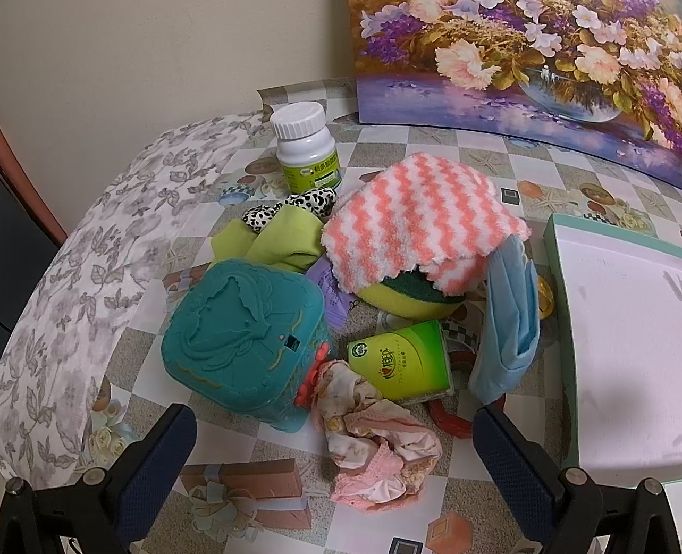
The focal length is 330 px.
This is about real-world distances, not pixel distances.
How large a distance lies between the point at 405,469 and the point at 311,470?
0.216 feet

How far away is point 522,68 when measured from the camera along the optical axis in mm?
322

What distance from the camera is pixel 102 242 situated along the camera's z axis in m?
0.39

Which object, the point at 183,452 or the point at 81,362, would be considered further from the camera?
the point at 81,362

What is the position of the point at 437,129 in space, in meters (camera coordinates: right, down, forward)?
(0.134, -0.208, 0.410)

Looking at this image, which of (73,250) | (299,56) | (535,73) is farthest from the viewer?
(299,56)

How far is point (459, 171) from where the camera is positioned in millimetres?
219

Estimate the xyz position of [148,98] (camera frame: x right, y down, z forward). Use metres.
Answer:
(-0.427, -0.421, 0.566)

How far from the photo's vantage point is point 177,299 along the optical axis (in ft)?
0.96

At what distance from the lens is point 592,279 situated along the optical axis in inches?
9.10

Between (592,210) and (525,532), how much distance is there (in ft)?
1.18

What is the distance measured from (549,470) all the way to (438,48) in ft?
1.51

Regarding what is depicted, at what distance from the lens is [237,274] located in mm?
177

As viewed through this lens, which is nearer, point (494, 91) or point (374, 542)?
point (374, 542)

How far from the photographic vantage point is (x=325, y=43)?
0.45 m

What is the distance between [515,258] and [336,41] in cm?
48.1

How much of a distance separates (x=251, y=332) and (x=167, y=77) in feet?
2.19

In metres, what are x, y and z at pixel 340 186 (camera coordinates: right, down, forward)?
(0.000, -0.096, 0.339)

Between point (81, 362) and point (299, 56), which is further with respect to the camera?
point (299, 56)

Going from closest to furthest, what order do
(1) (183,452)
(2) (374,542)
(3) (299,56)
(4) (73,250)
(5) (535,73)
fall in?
(1) (183,452)
(2) (374,542)
(5) (535,73)
(4) (73,250)
(3) (299,56)

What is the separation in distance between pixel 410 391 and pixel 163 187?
1.507 feet

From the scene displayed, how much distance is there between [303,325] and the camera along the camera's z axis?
0.515ft

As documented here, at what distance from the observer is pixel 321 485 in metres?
0.18
